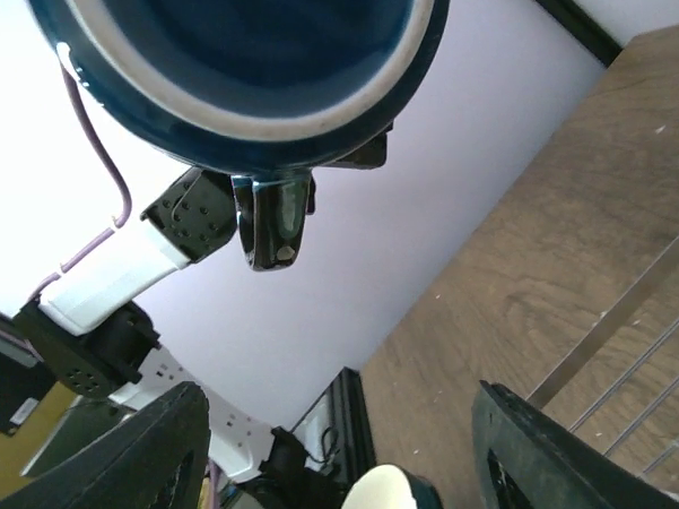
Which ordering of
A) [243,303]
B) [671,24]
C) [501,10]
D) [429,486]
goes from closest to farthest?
[429,486], [671,24], [501,10], [243,303]

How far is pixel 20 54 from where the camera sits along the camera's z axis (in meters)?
0.670

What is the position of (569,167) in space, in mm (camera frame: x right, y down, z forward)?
(322, -121, 615)

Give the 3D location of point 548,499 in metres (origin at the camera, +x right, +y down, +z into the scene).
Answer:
(0.030, 0.035, 0.063)

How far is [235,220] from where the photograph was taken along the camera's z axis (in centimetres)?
32.4

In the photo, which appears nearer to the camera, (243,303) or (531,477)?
(531,477)

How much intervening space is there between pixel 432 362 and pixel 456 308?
0.089m

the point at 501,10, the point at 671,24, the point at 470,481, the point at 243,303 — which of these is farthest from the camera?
the point at 243,303

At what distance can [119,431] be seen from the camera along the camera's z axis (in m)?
0.067

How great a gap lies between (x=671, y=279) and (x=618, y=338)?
6.7cm

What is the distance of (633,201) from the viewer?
0.474 metres

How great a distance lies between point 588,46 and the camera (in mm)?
732

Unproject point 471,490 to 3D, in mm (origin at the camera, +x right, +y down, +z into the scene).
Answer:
(130, 231, 434)

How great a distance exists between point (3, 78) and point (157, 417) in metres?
0.842

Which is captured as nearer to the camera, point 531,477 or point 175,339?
point 531,477

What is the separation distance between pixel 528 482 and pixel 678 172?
0.500 meters

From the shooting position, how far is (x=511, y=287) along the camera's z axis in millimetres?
570

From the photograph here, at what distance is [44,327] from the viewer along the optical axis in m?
0.416

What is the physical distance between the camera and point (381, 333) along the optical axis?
0.880 metres

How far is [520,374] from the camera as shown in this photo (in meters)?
0.468

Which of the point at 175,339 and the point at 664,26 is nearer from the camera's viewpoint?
the point at 664,26

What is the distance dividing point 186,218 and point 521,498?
0.983 feet

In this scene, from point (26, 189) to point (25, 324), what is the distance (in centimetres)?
42.9
